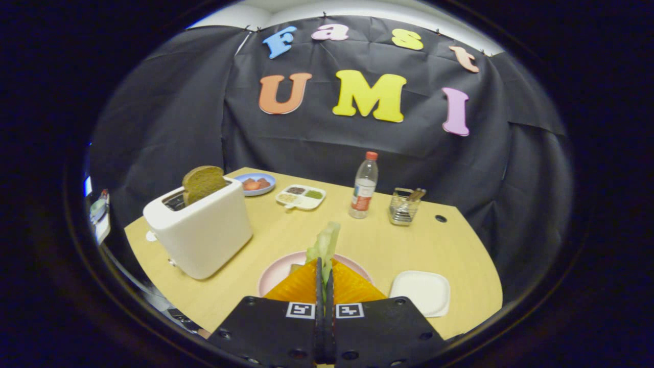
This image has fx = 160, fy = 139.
Quick one: depth of the white square tray near [421, 291]? Round it.
23cm.
11cm: is the white toaster near [200, 230] farther than that from the camera?
Yes.
What depth would a depth sensor at the camera report for the wooden table near [286, 235]? Round it.
39cm.
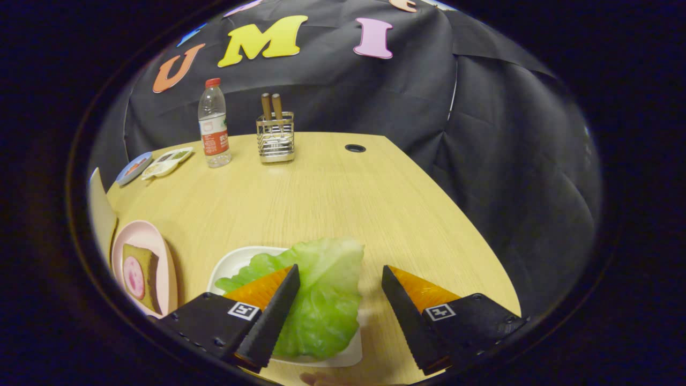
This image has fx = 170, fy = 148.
Quick one: depth of the white square tray near [236, 262]? Round it.
14cm.
83cm: is the point at [240, 156] farther than that from the camera?
No.
What depth would a depth sensor at the camera report for the point at [375, 227]? Round it.
23cm.
